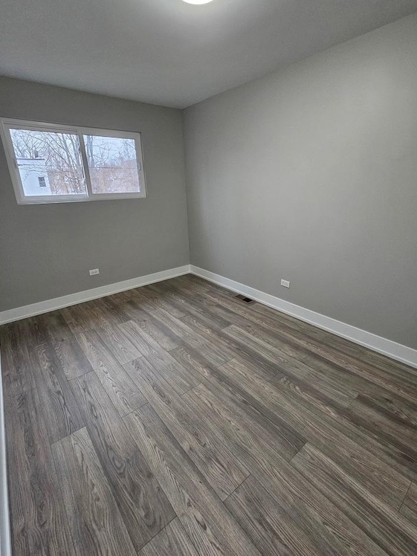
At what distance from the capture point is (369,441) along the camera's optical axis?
1.48 meters

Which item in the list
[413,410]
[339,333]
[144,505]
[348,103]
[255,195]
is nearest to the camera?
[144,505]

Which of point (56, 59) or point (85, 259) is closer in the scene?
point (56, 59)

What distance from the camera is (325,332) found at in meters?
2.56

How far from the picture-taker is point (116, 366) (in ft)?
7.27

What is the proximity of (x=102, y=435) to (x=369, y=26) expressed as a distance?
11.0ft

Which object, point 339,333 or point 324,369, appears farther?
point 339,333

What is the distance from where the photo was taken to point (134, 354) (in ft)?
7.74

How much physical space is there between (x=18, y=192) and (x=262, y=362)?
123 inches

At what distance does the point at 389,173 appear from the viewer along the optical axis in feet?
6.12

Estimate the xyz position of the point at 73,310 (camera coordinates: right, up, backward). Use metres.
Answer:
(-1.69, -0.40, -3.26)

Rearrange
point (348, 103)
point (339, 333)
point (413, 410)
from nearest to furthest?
1. point (413, 410)
2. point (348, 103)
3. point (339, 333)

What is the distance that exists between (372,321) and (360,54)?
2202 millimetres

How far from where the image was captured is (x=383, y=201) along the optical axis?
6.37 feet

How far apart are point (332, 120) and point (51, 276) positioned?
350cm

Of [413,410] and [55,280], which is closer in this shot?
[413,410]

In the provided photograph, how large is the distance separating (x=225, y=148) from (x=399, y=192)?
2093mm

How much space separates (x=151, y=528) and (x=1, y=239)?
3000mm

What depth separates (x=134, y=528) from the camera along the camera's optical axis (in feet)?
3.84

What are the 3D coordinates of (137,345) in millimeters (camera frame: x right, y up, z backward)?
(-687, -646, -2492)

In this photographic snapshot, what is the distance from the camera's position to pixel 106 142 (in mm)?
3240

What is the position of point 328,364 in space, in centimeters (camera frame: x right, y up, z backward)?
(103, -73, -211)

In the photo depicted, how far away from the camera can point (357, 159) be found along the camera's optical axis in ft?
6.60
